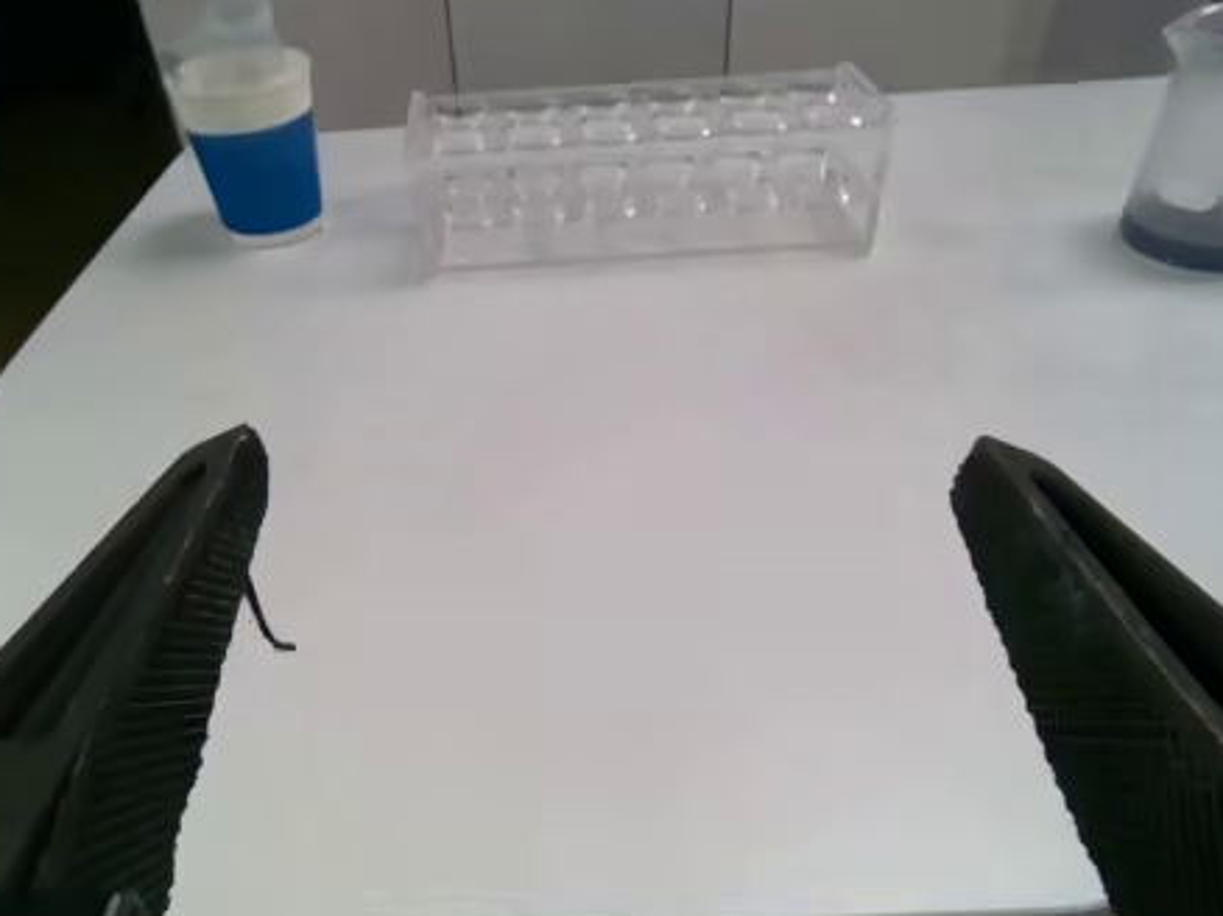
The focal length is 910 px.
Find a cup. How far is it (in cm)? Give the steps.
Position in the image: (241, 90)
Endpoints: (236, 48), (254, 243)
Apparent size = √((254 − 236)² + (243 − 48)²) = 196 px
Physical size ≈ 10.1 cm
Depth = focal length × physical size / apparent size = 910 × 10.1 / 196 = 46.9 cm
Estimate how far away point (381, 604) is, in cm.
30.6
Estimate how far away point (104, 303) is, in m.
0.48
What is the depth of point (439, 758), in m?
0.26
